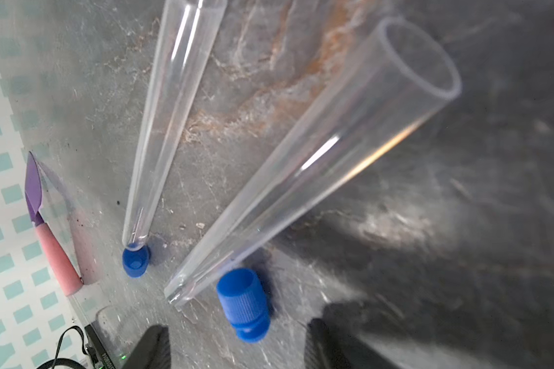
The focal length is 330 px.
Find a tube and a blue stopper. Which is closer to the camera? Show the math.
Tube: at (354, 139), depth ≈ 7.0 cm
Blue stopper: at (242, 296), depth ≈ 10.4 cm
Compare the depths: 7.0 < 10.4
Closer: tube
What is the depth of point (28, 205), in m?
0.478
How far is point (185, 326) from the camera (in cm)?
18.8
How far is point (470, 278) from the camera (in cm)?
6.0
